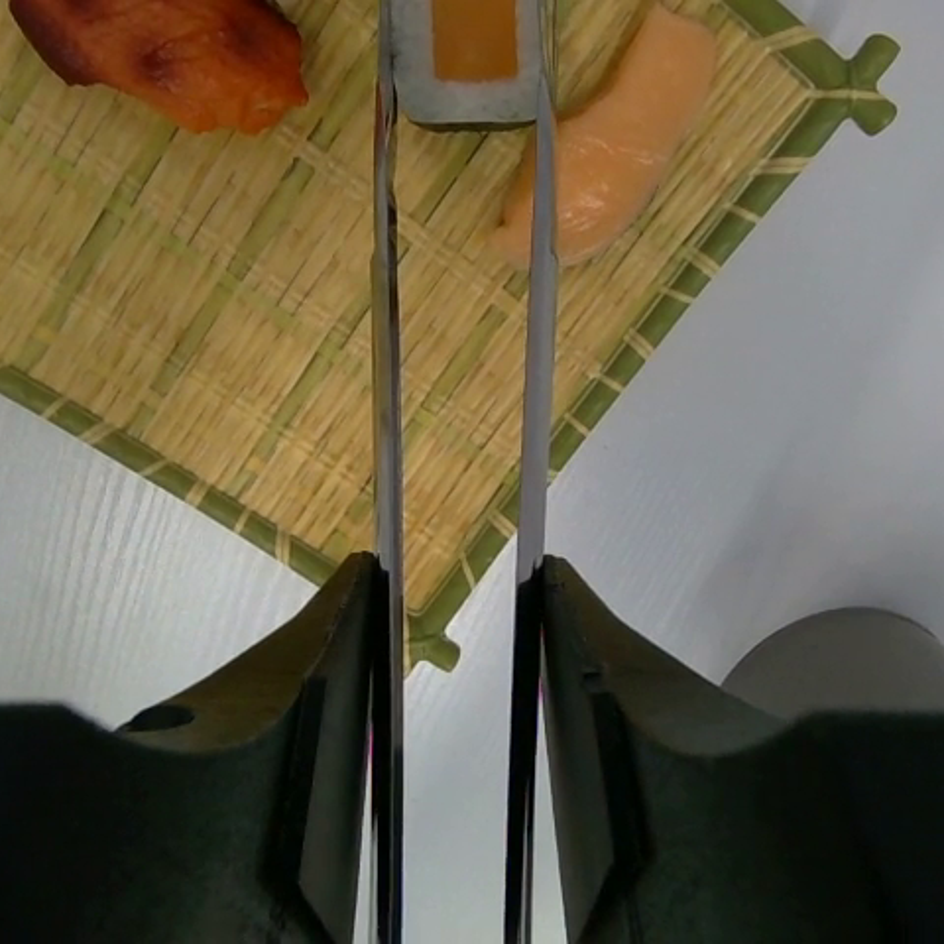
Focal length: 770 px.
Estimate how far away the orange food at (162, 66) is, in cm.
18.6
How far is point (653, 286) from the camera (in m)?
0.23
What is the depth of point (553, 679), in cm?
12.7
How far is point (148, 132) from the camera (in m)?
0.20
